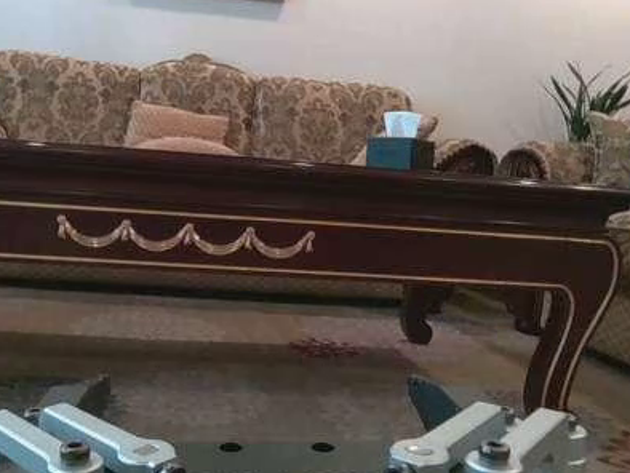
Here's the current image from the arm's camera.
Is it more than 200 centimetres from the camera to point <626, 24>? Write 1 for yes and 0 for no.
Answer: 1
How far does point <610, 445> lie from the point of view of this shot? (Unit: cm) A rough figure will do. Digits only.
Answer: 133
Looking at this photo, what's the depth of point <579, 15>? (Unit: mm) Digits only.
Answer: 3562
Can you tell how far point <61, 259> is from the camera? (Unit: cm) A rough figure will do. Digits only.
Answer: 105
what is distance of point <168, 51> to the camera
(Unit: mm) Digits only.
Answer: 3086
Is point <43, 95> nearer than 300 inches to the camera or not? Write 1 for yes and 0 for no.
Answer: 1
